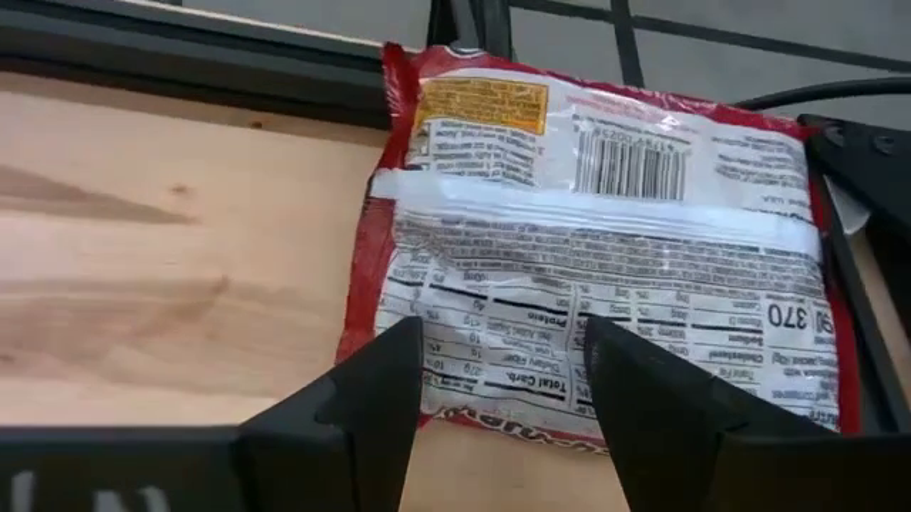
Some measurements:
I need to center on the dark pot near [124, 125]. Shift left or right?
Not in this picture.

